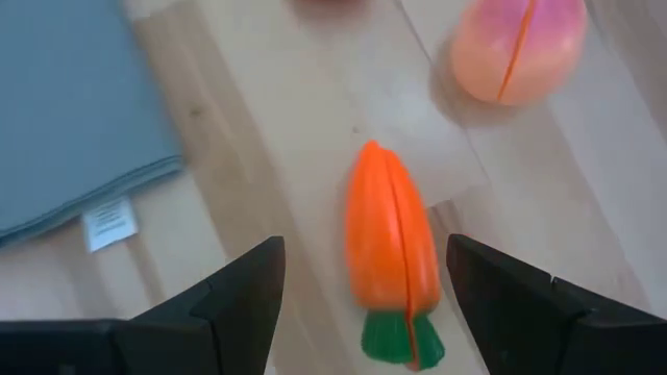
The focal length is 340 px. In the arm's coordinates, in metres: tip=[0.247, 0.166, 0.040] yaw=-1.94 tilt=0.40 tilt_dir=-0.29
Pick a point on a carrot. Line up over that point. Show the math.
Carrot: pixel (394, 255)
Going straight down, the gripper lands at: (363, 239)
Offset right in the picture ~ 0.012 m
Offset up in the picture ~ -0.006 m
Picture right, in the arm's axes = (cos(yaw), sin(yaw)) = (cos(-1.94), sin(-1.94)) = (-0.361, -0.933)
Picture up, in the arm's axes = (-sin(yaw), cos(yaw)) = (0.933, -0.361)
Move = offset right * picture right + offset up * picture up = 0.012 * (-0.361, -0.933) + (-0.006) * (0.933, -0.361) = (-0.010, -0.009) m
New position = tip + move = (0.247, 0.166) + (-0.010, -0.009) = (0.237, 0.157) m
Distance to move = sqrt((-0.010)**2 + (-0.009)**2) = 0.013 m
Lined up before moving (within 0.02 m)? 0.013 < 0.02, so yes
